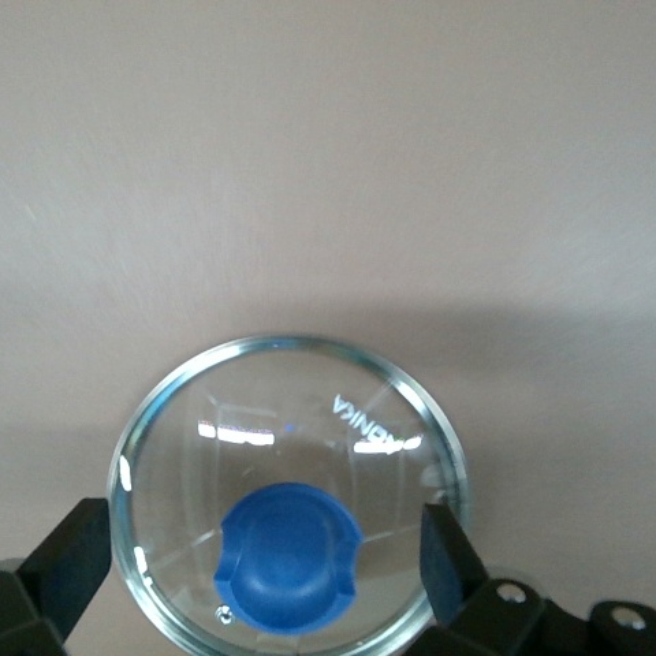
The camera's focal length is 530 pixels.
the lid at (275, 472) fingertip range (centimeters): 9.0
